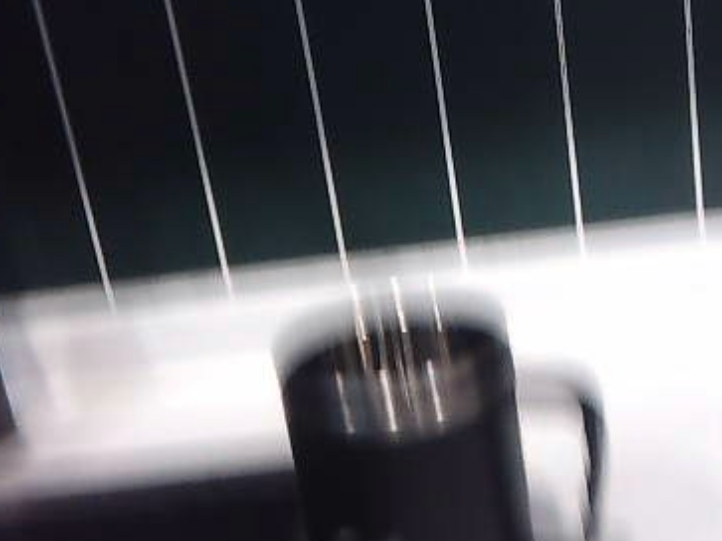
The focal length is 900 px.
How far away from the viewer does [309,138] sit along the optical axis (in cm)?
56.6

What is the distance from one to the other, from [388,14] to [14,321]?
31.0cm

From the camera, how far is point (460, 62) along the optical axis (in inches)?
21.21

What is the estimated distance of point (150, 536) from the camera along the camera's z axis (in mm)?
488

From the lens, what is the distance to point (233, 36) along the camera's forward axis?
55.0cm

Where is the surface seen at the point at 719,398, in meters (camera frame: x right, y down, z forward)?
(0.185, 0.067, 0.456)

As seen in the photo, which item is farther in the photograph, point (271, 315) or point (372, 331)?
point (271, 315)

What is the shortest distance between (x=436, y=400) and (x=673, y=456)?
0.180 metres

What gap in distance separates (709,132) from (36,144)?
417 millimetres

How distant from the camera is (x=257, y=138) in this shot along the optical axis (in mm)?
569

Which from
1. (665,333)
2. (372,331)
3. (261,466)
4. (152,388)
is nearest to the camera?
(372,331)

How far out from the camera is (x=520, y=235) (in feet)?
1.873

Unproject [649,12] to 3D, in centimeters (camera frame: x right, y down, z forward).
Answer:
(17.0, -15.3, 51.5)

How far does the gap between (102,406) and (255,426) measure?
0.380 feet

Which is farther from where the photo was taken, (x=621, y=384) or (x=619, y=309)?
(x=619, y=309)

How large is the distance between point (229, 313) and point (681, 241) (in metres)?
0.291

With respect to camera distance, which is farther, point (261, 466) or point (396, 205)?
point (396, 205)

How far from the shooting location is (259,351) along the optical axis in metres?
0.604

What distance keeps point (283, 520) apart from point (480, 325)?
7.64 inches

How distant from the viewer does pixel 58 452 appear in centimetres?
52.9

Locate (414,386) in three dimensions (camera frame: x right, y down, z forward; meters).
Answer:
(0.017, 0.037, 0.290)

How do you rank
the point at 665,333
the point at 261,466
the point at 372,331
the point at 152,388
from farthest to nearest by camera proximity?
the point at 152,388 → the point at 665,333 → the point at 261,466 → the point at 372,331

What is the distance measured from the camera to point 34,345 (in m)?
0.617
